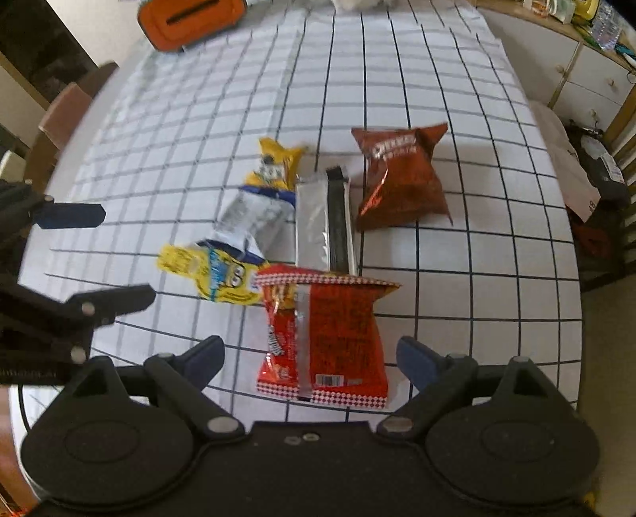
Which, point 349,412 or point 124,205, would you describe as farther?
point 124,205

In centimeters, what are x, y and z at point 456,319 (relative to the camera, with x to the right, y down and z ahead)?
(11.6, 4.0, 21.4)

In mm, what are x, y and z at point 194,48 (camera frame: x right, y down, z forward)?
(-219, -417, 408)

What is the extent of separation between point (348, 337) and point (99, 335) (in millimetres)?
276

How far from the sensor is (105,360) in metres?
0.08

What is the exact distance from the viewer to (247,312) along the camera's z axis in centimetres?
24.5

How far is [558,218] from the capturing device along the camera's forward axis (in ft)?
0.71

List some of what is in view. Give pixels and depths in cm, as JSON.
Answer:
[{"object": "red packet", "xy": [338, 335], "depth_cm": 18.9}, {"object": "silver packet", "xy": [313, 218], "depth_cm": 23.8}, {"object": "checked table", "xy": [456, 100], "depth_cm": 27.8}, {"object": "brown bag", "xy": [402, 179], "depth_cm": 21.1}]

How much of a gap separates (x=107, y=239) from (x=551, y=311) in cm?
48.3

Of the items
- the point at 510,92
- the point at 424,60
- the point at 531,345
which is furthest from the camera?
the point at 424,60

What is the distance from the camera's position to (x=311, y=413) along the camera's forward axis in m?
0.21

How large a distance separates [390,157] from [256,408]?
22.6 cm

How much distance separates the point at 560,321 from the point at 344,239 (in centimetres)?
21.3

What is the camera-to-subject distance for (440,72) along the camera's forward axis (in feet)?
0.97

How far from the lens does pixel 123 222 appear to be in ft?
0.99

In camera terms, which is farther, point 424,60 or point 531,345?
point 424,60

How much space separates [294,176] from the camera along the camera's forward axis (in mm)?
260

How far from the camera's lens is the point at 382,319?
0.23 metres
